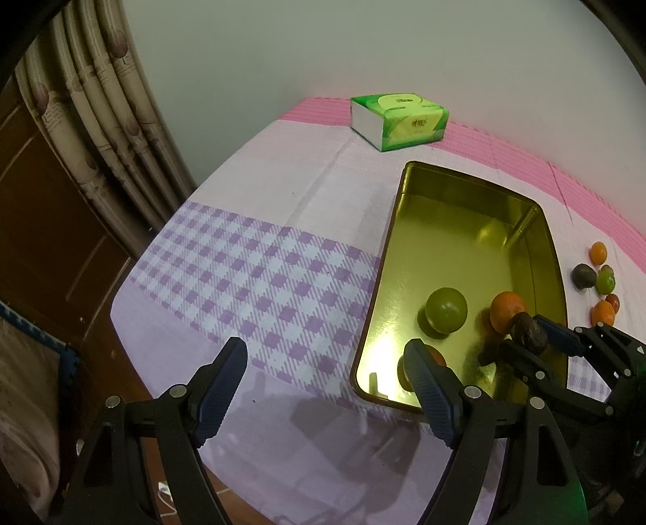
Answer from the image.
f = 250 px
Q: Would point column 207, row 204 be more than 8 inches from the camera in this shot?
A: Yes
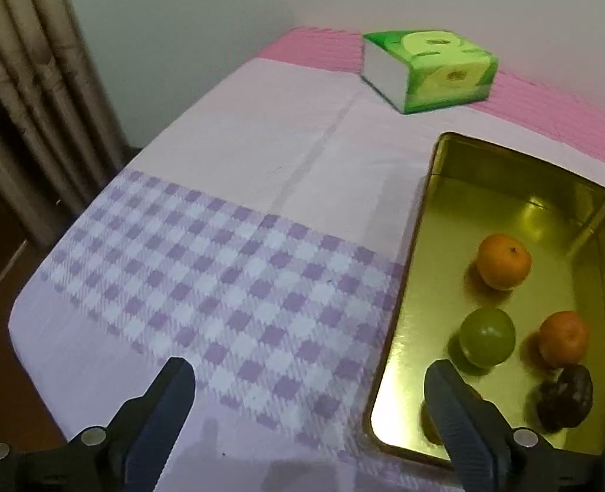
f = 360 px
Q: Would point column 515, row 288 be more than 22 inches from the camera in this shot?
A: No
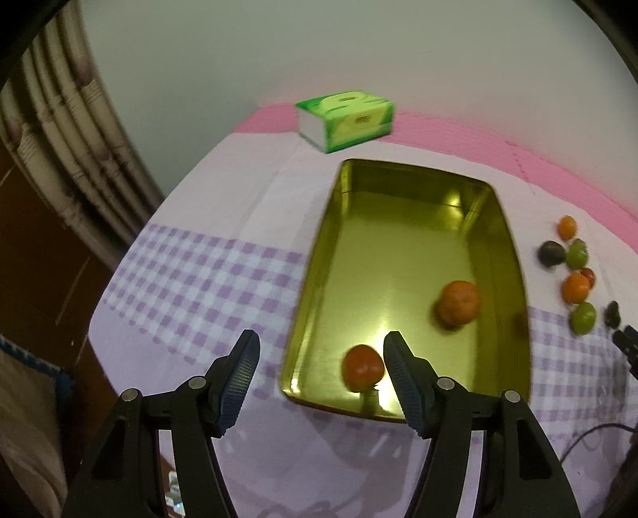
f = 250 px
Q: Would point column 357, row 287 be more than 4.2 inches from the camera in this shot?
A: Yes
